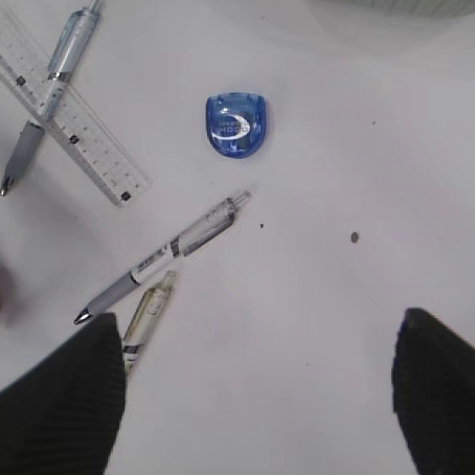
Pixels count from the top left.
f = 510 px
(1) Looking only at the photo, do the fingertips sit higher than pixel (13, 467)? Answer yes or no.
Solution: yes
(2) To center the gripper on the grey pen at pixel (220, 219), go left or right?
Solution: left
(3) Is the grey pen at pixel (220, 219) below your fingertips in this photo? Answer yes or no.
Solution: no
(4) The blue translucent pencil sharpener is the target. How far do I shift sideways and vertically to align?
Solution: left 8 millimeters, up 1 millimeter
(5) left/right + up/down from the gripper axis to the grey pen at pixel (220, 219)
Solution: left 19 millimeters, down 65 millimeters
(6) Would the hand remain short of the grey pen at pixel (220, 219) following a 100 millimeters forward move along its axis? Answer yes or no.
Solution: yes
